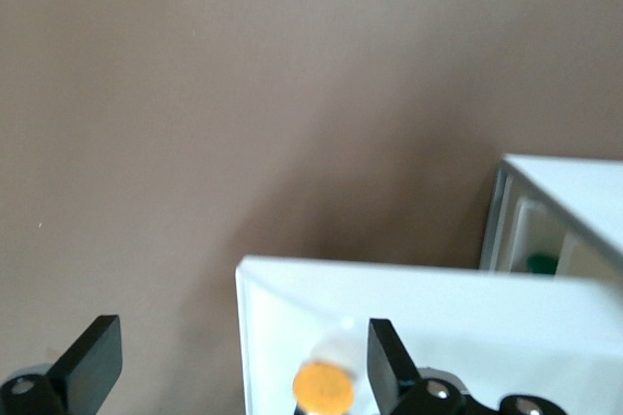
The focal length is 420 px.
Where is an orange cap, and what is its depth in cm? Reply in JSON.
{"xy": [321, 390], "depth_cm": 26.1}
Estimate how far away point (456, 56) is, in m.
0.399
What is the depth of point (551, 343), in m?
0.205
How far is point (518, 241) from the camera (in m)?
0.359
